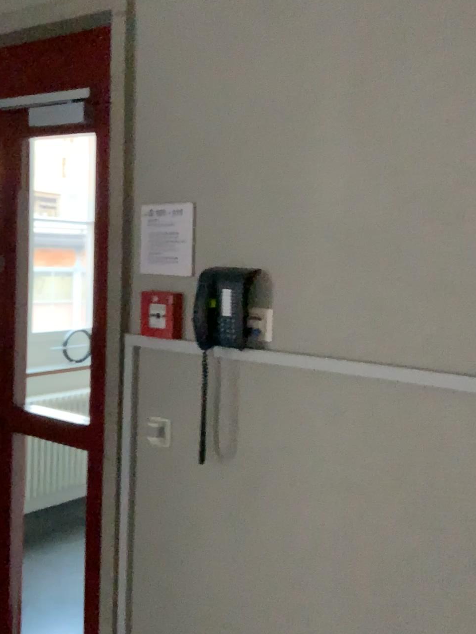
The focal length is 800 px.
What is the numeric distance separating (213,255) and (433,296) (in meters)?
0.67

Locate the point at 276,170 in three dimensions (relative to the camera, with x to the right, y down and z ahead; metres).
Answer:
(0.10, -0.38, 2.06)

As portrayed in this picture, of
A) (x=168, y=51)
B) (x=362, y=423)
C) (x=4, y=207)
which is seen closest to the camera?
(x=362, y=423)

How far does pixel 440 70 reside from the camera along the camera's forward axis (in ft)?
5.73

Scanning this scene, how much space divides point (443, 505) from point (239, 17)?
1.35 meters

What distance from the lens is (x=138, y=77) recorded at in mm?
2360

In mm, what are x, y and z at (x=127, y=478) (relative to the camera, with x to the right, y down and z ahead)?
(-338, 496, 2484)

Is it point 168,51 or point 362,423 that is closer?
point 362,423

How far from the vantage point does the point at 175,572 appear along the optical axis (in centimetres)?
237

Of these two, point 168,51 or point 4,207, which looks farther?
point 4,207

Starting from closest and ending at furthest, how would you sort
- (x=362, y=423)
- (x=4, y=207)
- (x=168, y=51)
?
(x=362, y=423) < (x=168, y=51) < (x=4, y=207)

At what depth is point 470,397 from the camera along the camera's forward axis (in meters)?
1.75

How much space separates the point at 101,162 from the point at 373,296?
3.35 feet

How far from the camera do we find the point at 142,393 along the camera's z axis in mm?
2415

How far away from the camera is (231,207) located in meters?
2.16

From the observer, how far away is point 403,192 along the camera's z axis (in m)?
1.83

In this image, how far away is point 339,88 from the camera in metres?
1.92

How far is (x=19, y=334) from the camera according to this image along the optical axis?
2954 mm

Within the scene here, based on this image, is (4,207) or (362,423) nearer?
(362,423)

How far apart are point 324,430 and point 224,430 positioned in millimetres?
336

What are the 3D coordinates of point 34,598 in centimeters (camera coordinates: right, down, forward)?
(-95, 132, 385)

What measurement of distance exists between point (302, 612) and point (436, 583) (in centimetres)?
41

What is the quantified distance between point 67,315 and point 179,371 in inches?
90.6
